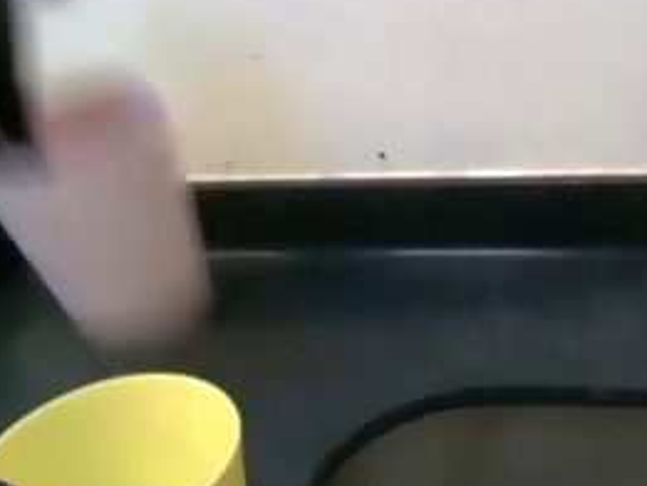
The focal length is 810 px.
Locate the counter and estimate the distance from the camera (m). 449,311, 0.410 m
